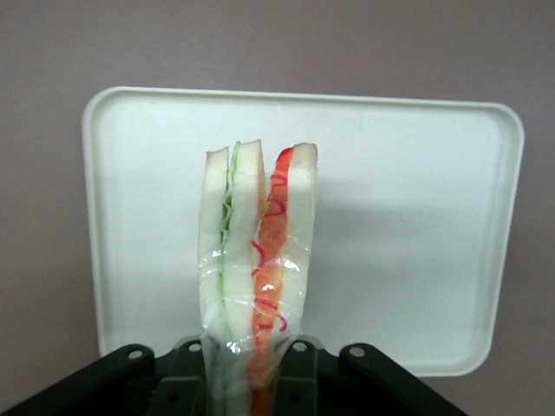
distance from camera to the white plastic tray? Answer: 0.316 m
